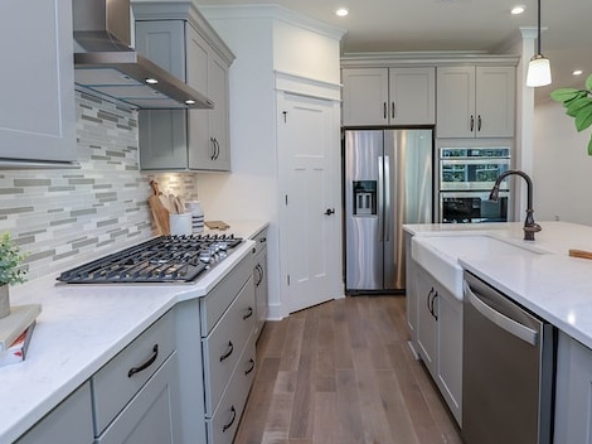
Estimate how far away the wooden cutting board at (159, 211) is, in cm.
233.4
